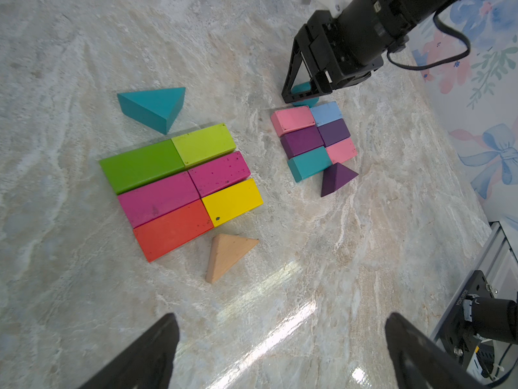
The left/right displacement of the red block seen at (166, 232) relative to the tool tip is 0.103 m left.
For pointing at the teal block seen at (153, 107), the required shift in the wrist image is up.
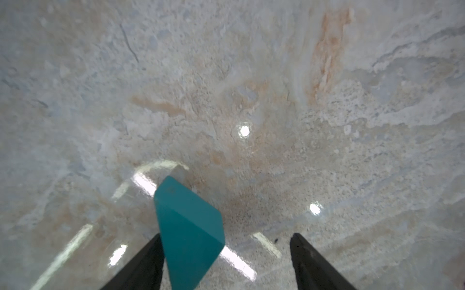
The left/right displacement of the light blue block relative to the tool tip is 0.018 m left.
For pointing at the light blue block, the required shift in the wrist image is up.
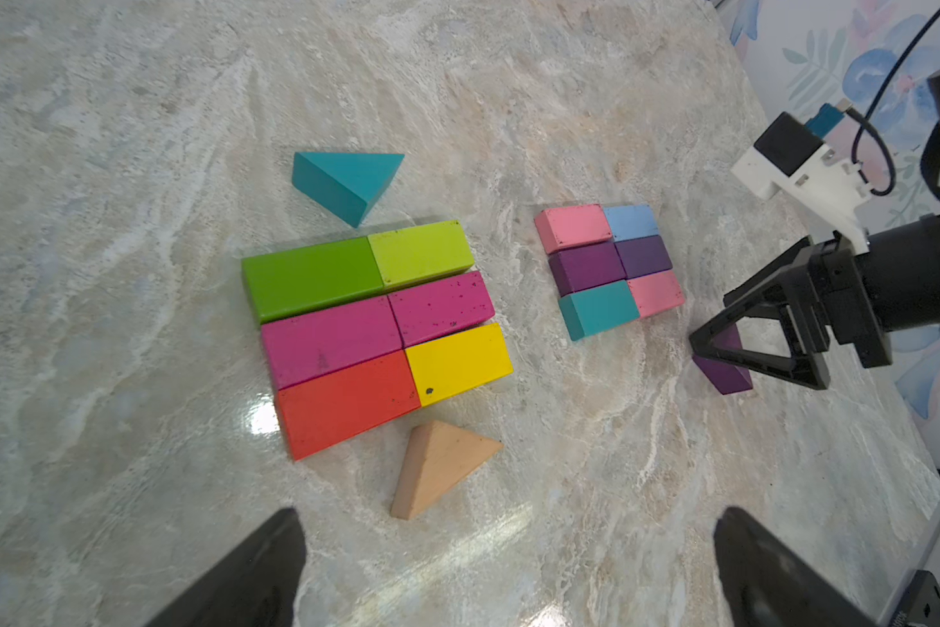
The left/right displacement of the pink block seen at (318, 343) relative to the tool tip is 0.092 m left.
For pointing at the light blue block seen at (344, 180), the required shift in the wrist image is up.
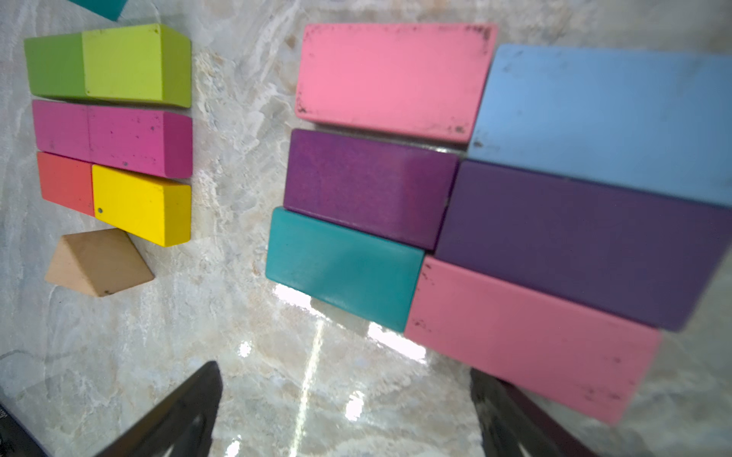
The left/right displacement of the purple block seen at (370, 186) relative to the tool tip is 0.006 m right.
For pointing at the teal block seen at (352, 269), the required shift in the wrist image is up.
